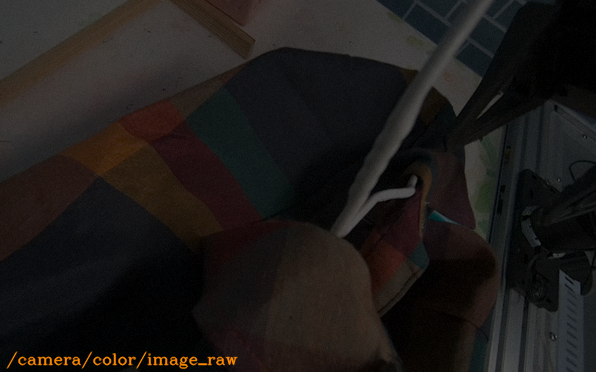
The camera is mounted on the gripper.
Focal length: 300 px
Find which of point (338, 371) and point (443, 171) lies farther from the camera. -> point (443, 171)
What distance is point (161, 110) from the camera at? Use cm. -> approximately 15.9 centimeters
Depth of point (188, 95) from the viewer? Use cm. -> approximately 17.1 centimeters
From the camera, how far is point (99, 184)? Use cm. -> approximately 12.3 centimeters
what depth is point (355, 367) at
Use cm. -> approximately 8.1 centimeters
